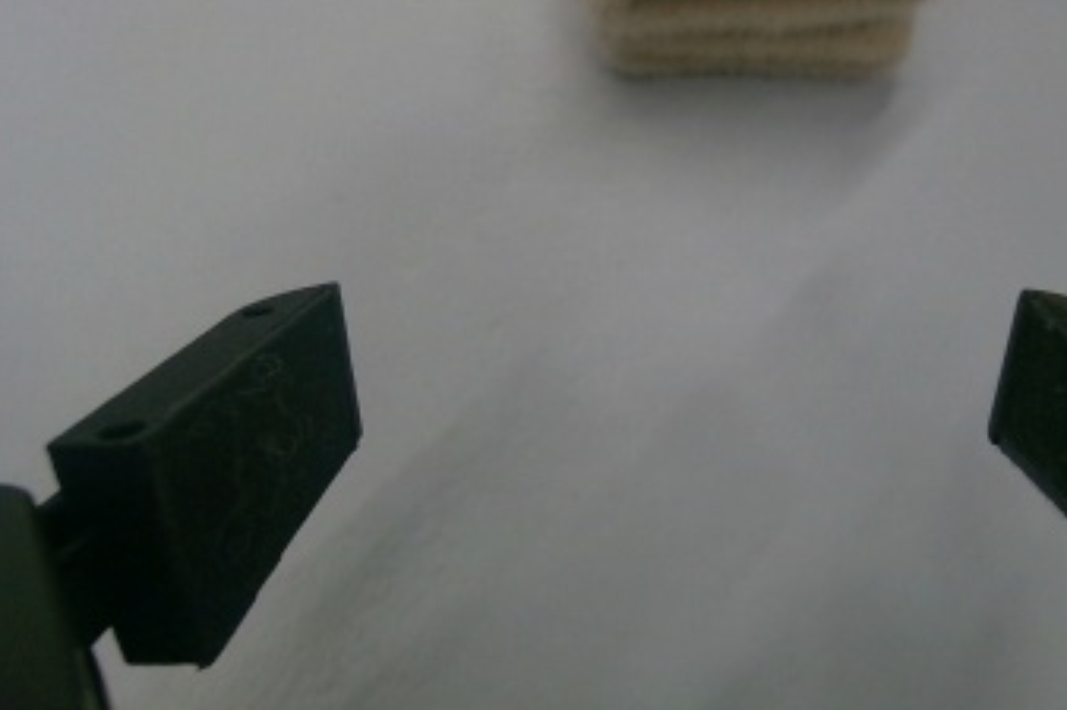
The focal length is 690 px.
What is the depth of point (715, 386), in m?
0.134
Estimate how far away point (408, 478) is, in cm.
12.4
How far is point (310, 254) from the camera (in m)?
0.141
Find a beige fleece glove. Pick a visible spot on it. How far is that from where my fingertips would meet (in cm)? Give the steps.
Where the fingertips would meet: at (692, 343), depth ≈ 11.2 cm
Beige fleece glove: at (800, 14), depth ≈ 14.0 cm
Forward = object depth - fingertip depth = 14.0 - 11.2 = 2.8 cm
Right of the fingertips ≈ 2.5 cm
Down from the fingertips ≈ -6.7 cm
Distance = √(forward² + right² + down²) = √(2.8² + 2.5² + (-6.7)²) = 7.7 cm
